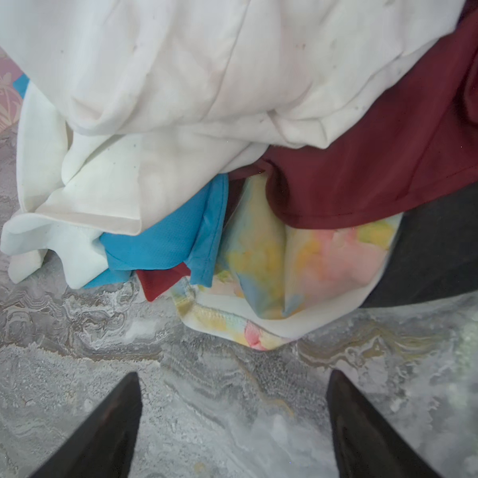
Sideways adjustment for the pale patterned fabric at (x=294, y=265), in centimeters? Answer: Right 3.5cm
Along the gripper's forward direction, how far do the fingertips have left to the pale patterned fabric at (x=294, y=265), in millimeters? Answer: About 57mm
